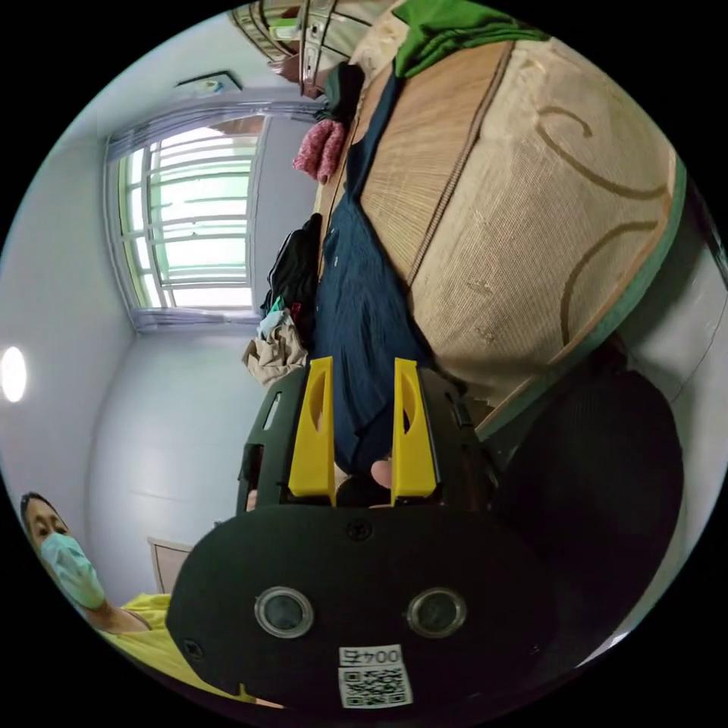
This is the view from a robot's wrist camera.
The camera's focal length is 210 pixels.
Input: From the camera's point of view, is the surface at x=492, y=199 or the surface at x=175, y=410 farther away?
[1] the surface at x=492, y=199
[2] the surface at x=175, y=410
Output: 2
Input: Checking: how far is the surface at x=208, y=375 from my camera right now?
[1] 232 centimetres
[2] 118 centimetres
[3] 60 centimetres
[4] 456 centimetres
Output: 1
Input: Checking: how far is the surface at x=458, y=315 from my camera right now?
[1] 8 centimetres
[2] 37 centimetres
[3] 18 centimetres
[4] 79 centimetres
Output: 3
